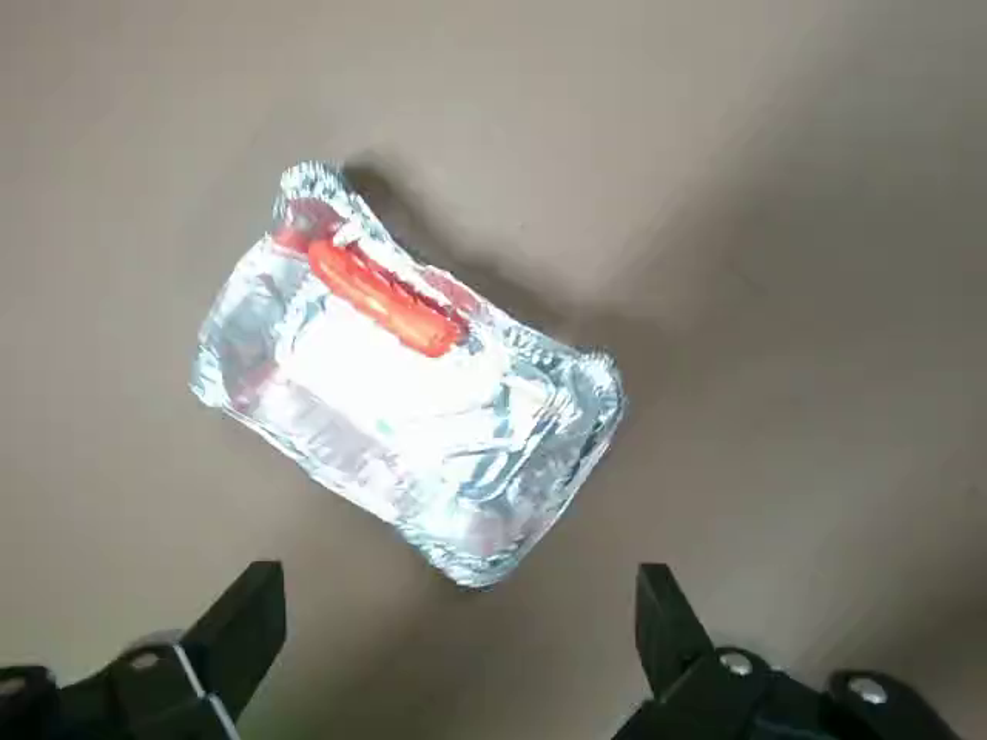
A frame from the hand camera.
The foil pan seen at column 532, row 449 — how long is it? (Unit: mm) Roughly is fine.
Around 234 mm.
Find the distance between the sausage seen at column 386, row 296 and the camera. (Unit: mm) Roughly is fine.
Around 337 mm.
